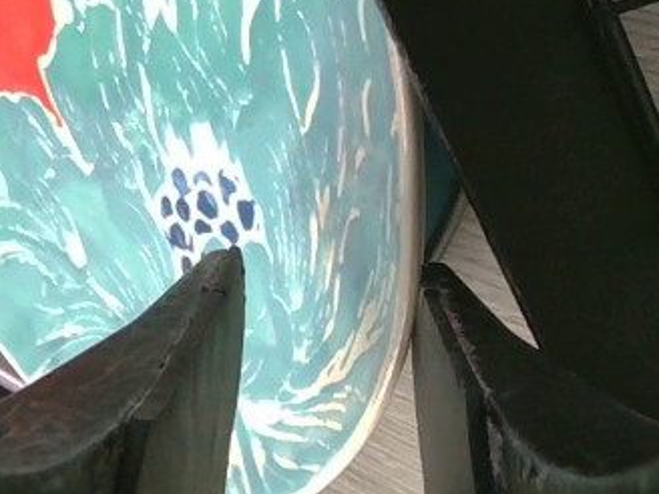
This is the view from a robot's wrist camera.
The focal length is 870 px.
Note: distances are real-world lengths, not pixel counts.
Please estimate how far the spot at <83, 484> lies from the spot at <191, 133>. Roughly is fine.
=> ~15 centimetres
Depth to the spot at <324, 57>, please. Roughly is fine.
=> ~16 centimetres
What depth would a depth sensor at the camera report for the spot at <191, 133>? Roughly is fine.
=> ~20 centimetres
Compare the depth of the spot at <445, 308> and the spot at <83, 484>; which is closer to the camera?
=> the spot at <83, 484>
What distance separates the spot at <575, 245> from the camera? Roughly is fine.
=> ~12 centimetres
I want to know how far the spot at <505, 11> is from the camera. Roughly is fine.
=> ~12 centimetres
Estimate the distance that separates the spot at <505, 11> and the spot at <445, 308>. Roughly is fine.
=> ~4 centimetres
